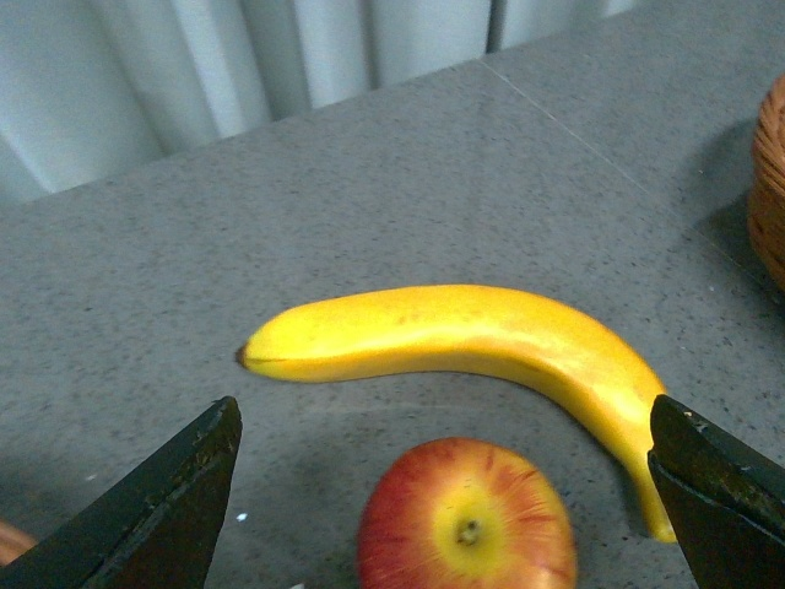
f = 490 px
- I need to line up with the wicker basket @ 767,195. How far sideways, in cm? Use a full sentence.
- To line the gripper up with the wicker basket @ 767,195, it needs to move 17.1 centimetres right.
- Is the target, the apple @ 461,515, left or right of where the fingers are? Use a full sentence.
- In this image, the apple @ 461,515 sits on the gripper's right.
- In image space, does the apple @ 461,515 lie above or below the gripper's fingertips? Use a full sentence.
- The apple @ 461,515 appears below the gripper's fingertips in the picture.
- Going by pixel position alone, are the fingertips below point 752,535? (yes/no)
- No.
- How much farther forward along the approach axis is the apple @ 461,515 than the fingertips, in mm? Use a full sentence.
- Along where the gripper points, the separation between its tips and the apple @ 461,515 is 11 millimetres.
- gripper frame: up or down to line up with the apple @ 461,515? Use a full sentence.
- In the gripper's own frame, pointing straight at the apple @ 461,515 requires the gripper to move down.
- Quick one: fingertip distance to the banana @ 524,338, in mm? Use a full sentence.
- The gap between the jaw tips and the banana @ 524,338 is about 110 millimetres.
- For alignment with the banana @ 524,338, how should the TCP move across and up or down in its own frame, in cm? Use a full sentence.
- In gripper coordinates, pointing the fingers straight at the banana @ 524,338 calls for a shift of 4.6 centimetres right and 4.4 centimetres down.
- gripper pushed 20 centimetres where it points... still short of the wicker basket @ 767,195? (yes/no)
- No.
